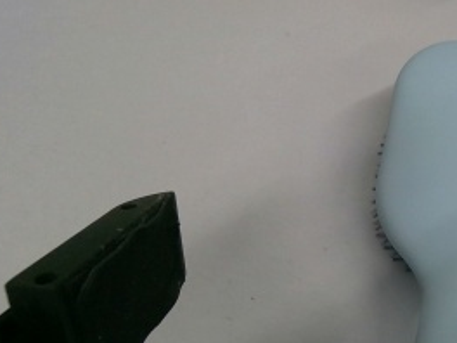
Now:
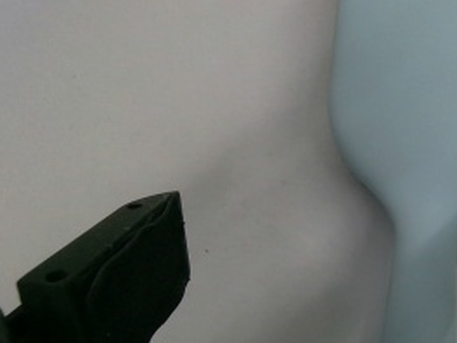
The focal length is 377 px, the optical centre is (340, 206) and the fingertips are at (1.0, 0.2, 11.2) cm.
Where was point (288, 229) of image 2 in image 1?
[325, 289]
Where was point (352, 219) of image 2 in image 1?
[382, 288]
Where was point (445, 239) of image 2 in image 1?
out of view
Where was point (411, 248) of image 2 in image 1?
[436, 309]
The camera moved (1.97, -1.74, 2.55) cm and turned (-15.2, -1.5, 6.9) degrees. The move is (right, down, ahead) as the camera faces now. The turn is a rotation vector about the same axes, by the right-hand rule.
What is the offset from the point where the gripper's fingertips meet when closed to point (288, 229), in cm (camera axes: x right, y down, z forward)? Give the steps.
In image 1: (325, 289)
Lens distortion: small
Corrected for the turn = (325, 289) rotated by (15.2, 1.5, -6.9) degrees = (339, 188)
Disparity in x = 339 - 288 = 51 px
Pixels from centre = 339 - 340 = -1 px
Depth = (focal length * move right - pixels from centre * move ahead) / disparity = (377 * 1.97 - (-1) * 2.55) / 51 = (742.69 - (-2.55)) / 51 = 745.24 / 51 = 14.6 cm
Right of the camera = (x - centre x) * depth / focal length = (288 - 340) * 14.6 / 377 = -2.0 cm
Down from the camera = (y - centre y) * depth / focal length = (229 - 206) * 14.6 / 377 = 0.9 cm
Offset = (right, down, depth) - fingertips = (-2.0, 0.9, 14.6) - (1.0, 0.2, 11.2) = (-3.0, 0.7, 3.4) cm
Would the fingertips close on that exact spot? no
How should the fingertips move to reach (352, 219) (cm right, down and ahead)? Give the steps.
In image 1: (382, 288)
Lens distortion: small
Corrected for the turn = (382, 288) rotated by (15.2, 1.5, -6.9) degrees = (395, 181)
Disparity in x = 395 - 352 = 43 px
Pixels from centre = 395 - 340 = 55 px
Depth = (focal length * move right - pixels from centre * move ahead) / disparity = (377 * 1.97 - 55 * 2.55) / 43 = (742.69 - 140.25) / 43 = 602.44 / 43 = 14.0 cm
Right of the camera = (x - centre x) * depth / focal length = (352 - 340) * 14.0 / 377 = 0.4 cm
Down from the camera = (y - centre y) * depth / focal length = (219 - 206) * 14.0 / 377 = 0.5 cm
Offset = (right, down, depth) - fingertips = (0.4, 0.5, 14.0) - (1.0, 0.2, 11.2) = (-0.6, 0.3, 2.8) cm
Would the fingertips close on that exact spot? no
